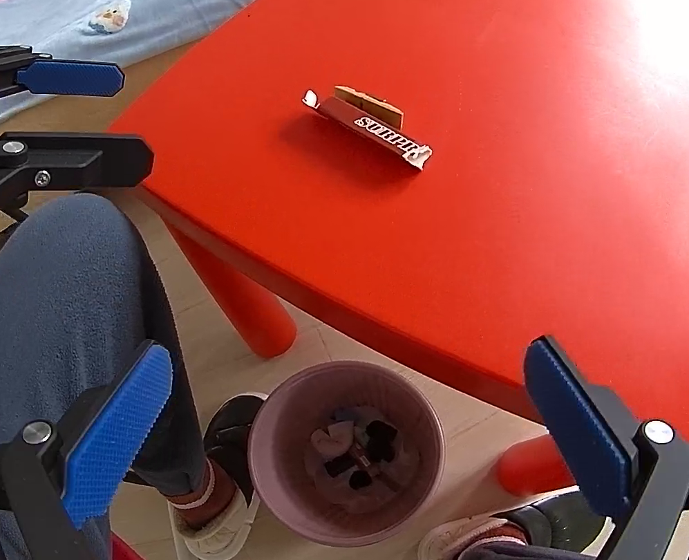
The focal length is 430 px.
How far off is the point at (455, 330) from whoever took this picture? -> The point at (455, 330) appears at a camera distance of 19.5 cm.
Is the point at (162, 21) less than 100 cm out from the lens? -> yes
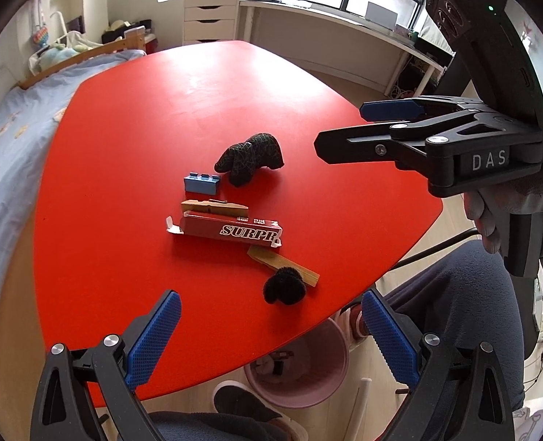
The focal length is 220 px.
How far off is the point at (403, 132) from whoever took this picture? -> The point at (403, 132) appears at a camera distance of 7.3 cm.
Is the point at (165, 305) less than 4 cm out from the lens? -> no
